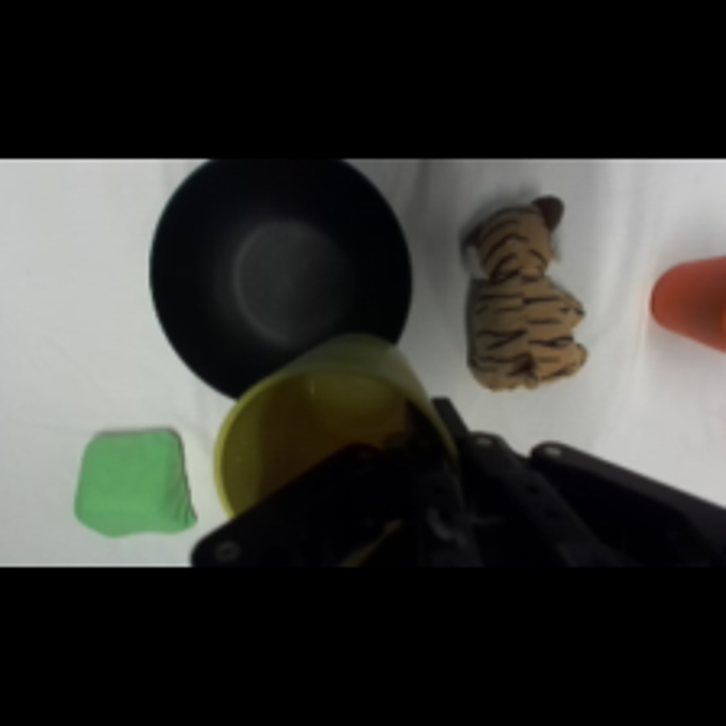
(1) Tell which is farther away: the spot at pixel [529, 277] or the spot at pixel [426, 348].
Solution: The spot at pixel [426, 348]
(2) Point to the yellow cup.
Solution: [316, 426]
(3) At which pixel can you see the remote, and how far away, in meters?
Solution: Not visible
